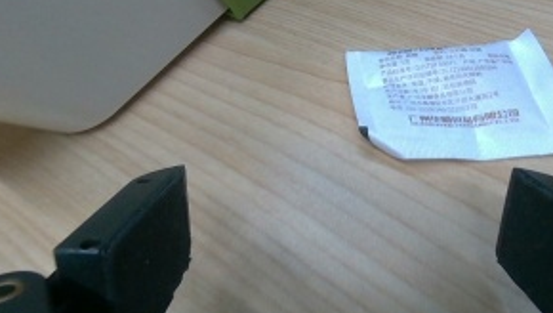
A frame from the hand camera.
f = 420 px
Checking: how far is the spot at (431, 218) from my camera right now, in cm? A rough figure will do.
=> 12 cm
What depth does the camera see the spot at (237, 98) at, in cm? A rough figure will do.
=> 15 cm
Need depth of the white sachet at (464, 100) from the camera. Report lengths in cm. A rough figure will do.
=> 14 cm
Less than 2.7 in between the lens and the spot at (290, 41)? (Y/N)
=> N
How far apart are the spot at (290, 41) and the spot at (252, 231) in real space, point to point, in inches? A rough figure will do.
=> 3 in
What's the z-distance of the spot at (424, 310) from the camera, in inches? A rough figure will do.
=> 4 in
